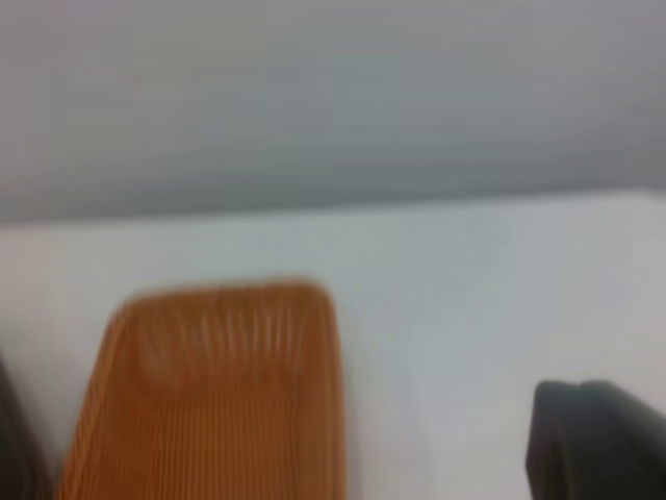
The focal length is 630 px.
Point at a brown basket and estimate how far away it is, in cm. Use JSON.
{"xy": [188, 375], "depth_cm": 58.0}
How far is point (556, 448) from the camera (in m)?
0.109
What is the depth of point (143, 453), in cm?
52.4
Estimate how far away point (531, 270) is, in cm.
70.2
